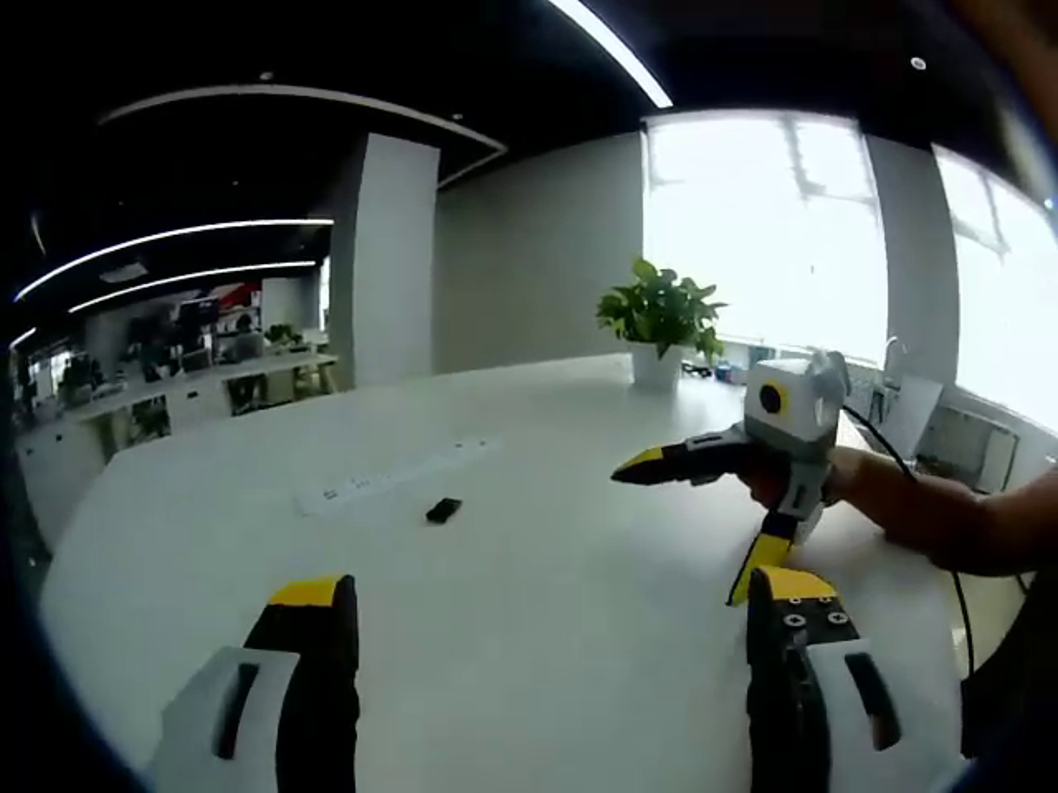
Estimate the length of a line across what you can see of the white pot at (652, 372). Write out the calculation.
Actual size ~ 12.6 cm
Opposite edges: (633, 365), (678, 369)
Apparent size = sqrt((678 - 633)**2 + (369 - 365)**2) = 45 px
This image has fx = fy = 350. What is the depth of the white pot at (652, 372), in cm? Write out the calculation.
Distance = focal length * actual size / apparent size = 350 * 12.6 / 45 = 98.0 cm
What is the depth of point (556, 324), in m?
2.774
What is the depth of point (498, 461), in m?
0.444
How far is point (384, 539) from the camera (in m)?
0.269
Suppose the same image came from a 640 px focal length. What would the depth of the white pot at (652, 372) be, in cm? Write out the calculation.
Distance = focal length * actual size / apparent size = 640 * 12.6 / 45 = 179.2 cm
